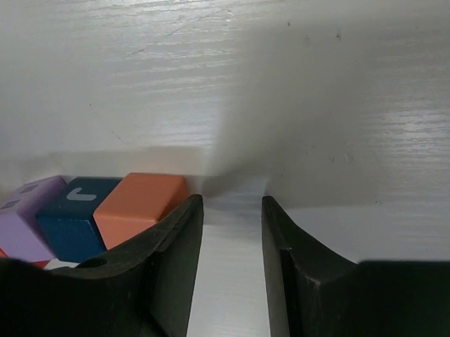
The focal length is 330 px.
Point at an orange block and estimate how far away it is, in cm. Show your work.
Location: (143, 198)
Edges: (97, 225), (181, 176)
Span in pixels = √((181 - 97)² + (225 - 176)²) = 97 px
Real span ≈ 4.0 cm
Depth = focal length · real span / span in pixels = 330 · 4.0 / 97 = 13.6 cm
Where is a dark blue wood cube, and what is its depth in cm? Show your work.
Location: (69, 229)
Edges: (65, 259), (82, 177)
Span in pixels = √((82 - 65)² + (259 - 177)²) = 84 px
Real span ≈ 3.9 cm
Depth = focal length · real span / span in pixels = 330 · 3.9 / 84 = 15.3 cm
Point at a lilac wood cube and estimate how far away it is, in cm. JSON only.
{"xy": [11, 223], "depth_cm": 14.9}
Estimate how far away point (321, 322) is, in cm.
5.2
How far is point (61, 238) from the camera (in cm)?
14.7
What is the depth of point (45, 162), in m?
0.165
